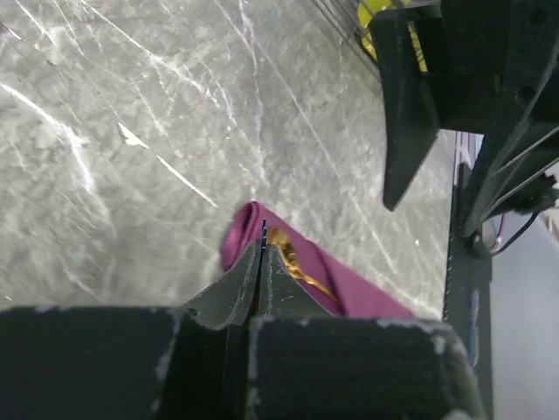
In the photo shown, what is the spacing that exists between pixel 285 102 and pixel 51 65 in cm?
23.0

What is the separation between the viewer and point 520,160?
7.70 inches

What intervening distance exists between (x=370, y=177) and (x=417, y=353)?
0.443 meters

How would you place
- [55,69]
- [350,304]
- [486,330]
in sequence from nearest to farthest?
1. [55,69]
2. [350,304]
3. [486,330]

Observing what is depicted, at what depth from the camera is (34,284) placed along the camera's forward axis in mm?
195

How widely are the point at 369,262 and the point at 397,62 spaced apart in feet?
0.796

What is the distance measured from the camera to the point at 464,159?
69.9 centimetres

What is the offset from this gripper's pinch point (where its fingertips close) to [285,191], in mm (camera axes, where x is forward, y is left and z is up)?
(197, -13, 39)

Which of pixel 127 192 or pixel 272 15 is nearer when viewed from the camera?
pixel 127 192

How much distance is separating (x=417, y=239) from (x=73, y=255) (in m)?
0.417

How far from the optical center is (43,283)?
198mm

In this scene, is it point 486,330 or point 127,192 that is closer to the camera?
point 127,192

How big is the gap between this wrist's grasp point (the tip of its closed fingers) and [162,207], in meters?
0.139

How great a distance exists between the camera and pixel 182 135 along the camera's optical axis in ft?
0.958

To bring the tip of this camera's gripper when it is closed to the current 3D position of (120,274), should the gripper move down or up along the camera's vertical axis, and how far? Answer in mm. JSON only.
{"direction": "down", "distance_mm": 23}

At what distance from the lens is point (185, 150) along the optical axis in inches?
11.41

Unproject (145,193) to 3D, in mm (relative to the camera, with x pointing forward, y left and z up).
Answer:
(255, 99, 14)

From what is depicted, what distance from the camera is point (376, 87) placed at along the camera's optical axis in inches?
21.93

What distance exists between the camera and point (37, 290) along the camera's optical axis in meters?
0.195

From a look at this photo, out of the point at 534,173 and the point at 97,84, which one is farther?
the point at 97,84

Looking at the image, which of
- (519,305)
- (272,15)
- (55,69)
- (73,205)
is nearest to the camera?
(73,205)

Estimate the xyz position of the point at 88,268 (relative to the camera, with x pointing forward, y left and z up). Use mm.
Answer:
(215, 120, -35)

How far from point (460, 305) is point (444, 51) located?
0.393 metres

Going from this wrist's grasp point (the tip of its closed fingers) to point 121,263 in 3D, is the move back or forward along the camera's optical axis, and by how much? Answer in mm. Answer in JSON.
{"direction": "forward", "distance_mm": 79}

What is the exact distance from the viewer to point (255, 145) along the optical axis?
1.124 ft

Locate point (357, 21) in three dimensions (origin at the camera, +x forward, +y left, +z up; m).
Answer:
(0.596, -0.139, 0.335)

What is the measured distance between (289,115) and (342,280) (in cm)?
19.5
